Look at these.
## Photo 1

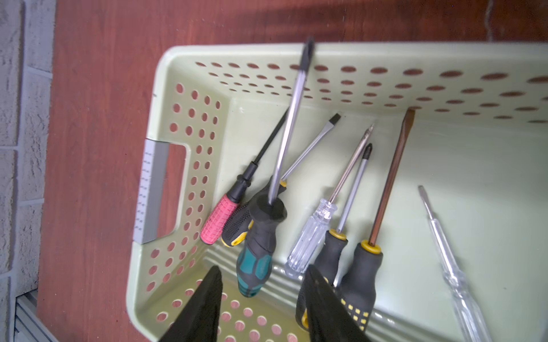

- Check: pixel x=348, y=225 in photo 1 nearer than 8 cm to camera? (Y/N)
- N
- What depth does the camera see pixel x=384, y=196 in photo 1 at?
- 14.6 cm
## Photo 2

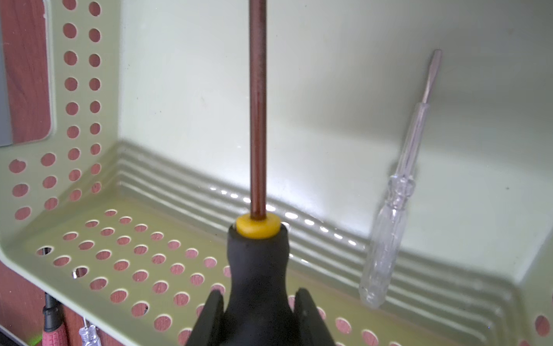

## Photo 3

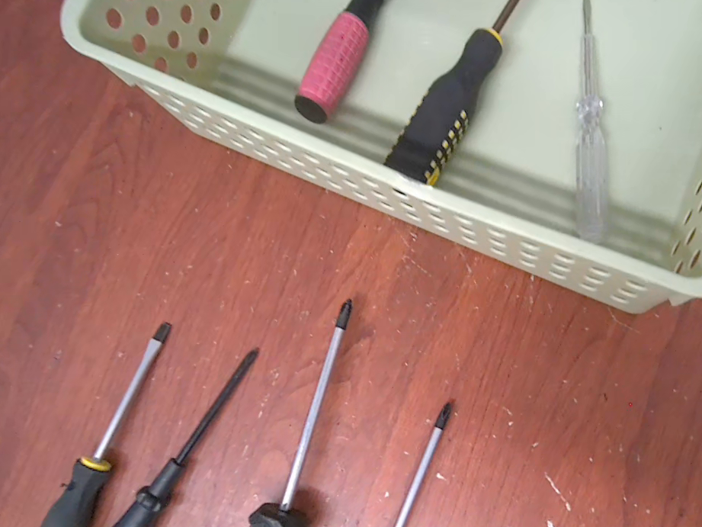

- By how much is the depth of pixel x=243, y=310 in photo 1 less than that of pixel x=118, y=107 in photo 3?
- 16.5 cm
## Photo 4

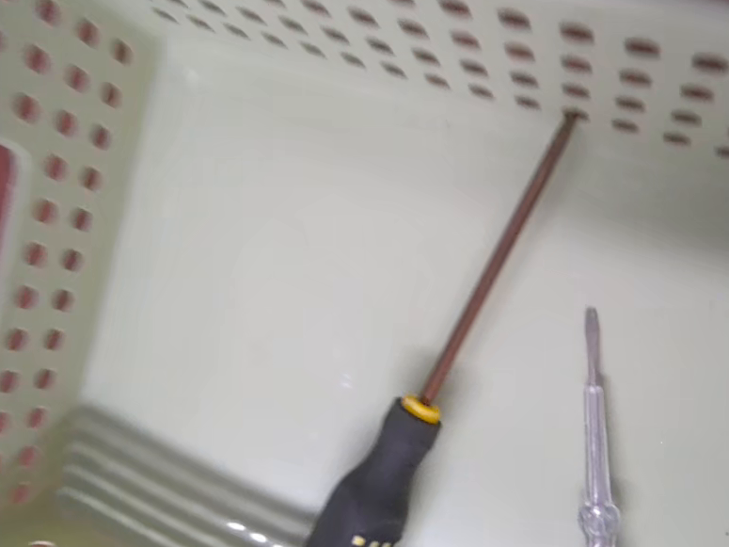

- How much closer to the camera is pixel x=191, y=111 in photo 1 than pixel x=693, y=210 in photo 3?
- 4.4 cm
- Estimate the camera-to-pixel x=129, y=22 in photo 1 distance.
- 27.3 cm
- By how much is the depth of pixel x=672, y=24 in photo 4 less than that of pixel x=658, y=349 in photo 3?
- 9.6 cm
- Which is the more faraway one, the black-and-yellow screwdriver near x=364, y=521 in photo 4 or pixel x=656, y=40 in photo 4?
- the black-and-yellow screwdriver near x=364, y=521 in photo 4
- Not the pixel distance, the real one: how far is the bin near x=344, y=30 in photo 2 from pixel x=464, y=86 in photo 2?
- 6.2 cm
